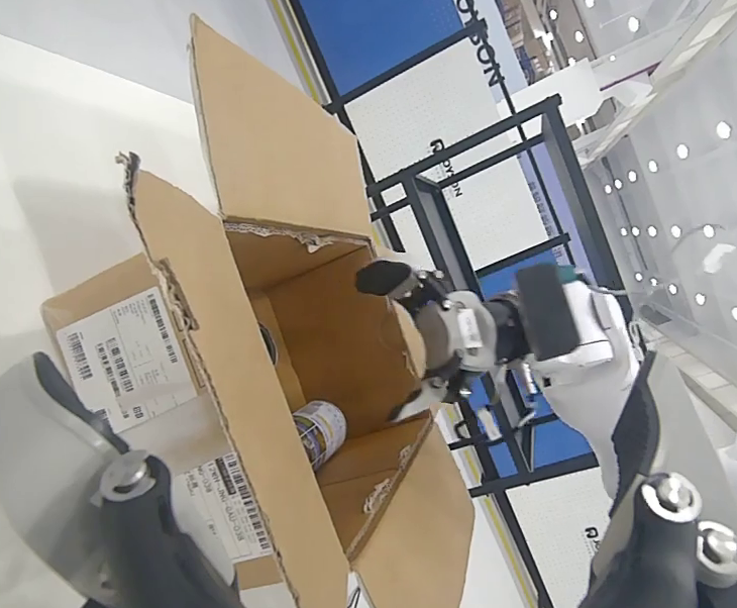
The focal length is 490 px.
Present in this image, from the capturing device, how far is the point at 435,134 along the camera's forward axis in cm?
321.3

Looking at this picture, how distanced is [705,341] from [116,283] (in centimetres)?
699.5

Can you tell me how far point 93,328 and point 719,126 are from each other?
6235mm

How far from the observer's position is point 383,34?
10.567 ft

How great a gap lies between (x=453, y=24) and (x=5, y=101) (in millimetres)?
3224

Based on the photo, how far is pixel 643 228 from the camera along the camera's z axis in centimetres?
598.3

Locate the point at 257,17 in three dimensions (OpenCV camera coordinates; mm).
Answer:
(-632, -1642, 2896)

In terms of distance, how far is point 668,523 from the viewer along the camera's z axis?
0.072m

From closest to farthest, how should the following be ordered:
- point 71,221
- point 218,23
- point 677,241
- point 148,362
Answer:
point 148,362 < point 71,221 < point 218,23 < point 677,241

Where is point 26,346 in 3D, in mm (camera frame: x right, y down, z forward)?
(-230, 29, 335)

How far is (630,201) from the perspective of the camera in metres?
5.994

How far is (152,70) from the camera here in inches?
71.38

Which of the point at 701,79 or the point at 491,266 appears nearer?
the point at 491,266

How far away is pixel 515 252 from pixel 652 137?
404.7cm

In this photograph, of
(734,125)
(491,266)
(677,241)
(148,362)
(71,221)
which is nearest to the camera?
(148,362)

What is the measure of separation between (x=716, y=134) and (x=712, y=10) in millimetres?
1389

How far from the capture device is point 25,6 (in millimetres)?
1362

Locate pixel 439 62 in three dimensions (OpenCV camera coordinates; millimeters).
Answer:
(455, -1542, 3135)

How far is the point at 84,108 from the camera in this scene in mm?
469

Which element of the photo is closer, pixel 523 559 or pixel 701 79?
pixel 523 559

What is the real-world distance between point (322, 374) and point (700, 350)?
262.76 inches

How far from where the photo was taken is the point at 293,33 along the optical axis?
3361 millimetres

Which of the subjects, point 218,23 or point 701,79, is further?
point 701,79
